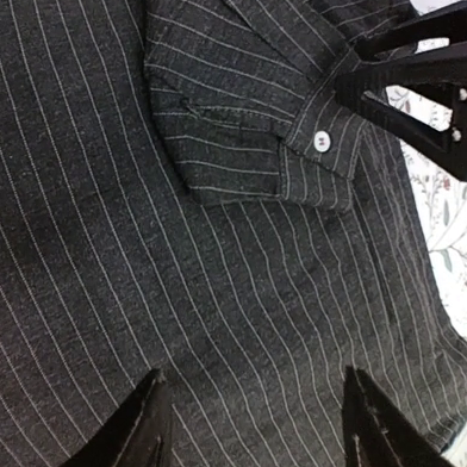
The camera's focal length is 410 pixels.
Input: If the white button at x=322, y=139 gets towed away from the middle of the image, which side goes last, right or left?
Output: left
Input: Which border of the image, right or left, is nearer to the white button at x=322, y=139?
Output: right
